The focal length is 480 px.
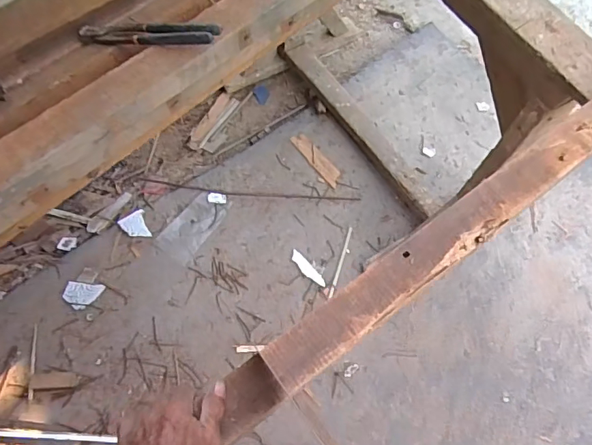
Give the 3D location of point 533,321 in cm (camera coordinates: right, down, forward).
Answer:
(69.1, 28.9, 138.3)

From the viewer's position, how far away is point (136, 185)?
154.3 cm

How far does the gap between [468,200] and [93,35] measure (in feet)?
1.911

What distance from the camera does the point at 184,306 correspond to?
4.537 ft

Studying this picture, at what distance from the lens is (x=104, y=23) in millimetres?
713

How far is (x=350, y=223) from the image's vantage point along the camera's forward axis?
147.9cm

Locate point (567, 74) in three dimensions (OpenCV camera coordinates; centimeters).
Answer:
(44.9, -24.5, 78.6)

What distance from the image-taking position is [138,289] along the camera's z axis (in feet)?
4.551

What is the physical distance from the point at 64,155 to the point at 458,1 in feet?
2.463

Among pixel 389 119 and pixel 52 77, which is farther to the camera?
pixel 389 119

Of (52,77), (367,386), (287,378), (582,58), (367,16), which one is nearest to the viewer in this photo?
(287,378)

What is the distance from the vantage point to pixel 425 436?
1243 millimetres

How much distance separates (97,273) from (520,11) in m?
1.243

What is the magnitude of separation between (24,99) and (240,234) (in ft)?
2.867

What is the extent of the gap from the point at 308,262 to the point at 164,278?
16.96 inches

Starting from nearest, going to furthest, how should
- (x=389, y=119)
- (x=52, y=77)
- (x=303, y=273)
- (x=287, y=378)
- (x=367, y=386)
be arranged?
(x=287, y=378) → (x=52, y=77) → (x=367, y=386) → (x=303, y=273) → (x=389, y=119)

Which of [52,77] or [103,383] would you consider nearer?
[52,77]

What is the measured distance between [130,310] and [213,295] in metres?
0.236

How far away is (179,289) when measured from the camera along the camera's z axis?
55.12 inches

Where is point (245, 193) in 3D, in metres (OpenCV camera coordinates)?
(-0.160, -0.093, 1.519)

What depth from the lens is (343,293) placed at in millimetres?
589

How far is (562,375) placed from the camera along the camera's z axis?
4.336 feet
